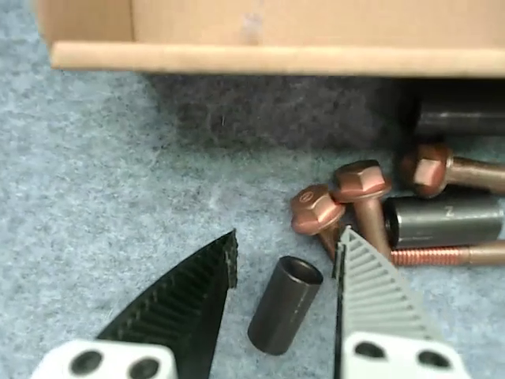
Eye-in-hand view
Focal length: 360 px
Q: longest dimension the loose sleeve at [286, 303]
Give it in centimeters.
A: 3.7 centimeters
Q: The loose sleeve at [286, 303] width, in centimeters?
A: 1.7 centimeters
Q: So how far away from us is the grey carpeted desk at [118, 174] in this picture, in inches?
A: 5.1 inches
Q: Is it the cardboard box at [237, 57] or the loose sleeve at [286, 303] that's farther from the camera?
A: The loose sleeve
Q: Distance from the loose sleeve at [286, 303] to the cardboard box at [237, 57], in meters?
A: 0.091 meters
